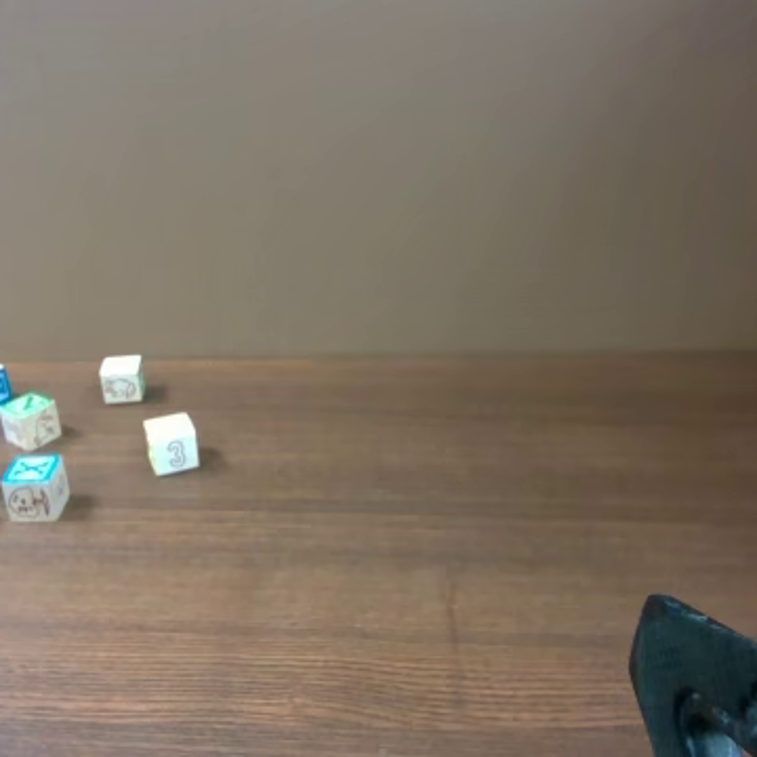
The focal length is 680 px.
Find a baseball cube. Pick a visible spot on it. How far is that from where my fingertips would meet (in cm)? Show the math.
Where the fingertips would meet: at (303, 627), depth ~ 9.5 cm
Baseball cube: at (38, 476), depth ~ 41.1 cm
Ahead = object depth - fingertip depth = 41.1 - 9.5 = 31.6 cm
Right of the fingertips ~ -16.0 cm
Down from the fingertips ~ 2.5 cm
Straight-line distance = sqrt(ahead**2 + right**2 + down**2) = sqrt(31.6**2 + (-16.0)**2 + 2.5**2) = 35.5 cm
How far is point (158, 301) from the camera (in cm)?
62.4
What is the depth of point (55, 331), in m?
0.639
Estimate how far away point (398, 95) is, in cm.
54.4
